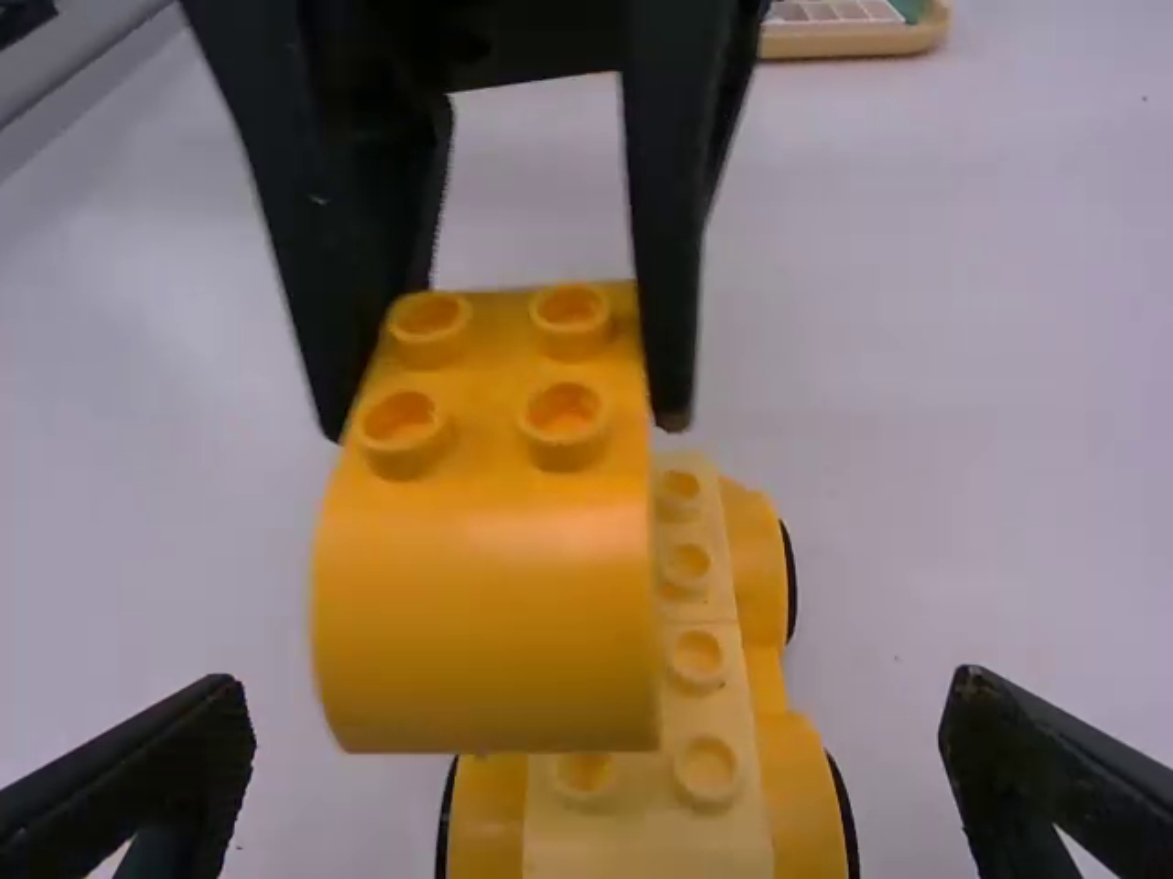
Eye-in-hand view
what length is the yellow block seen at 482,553 53 millimeters.
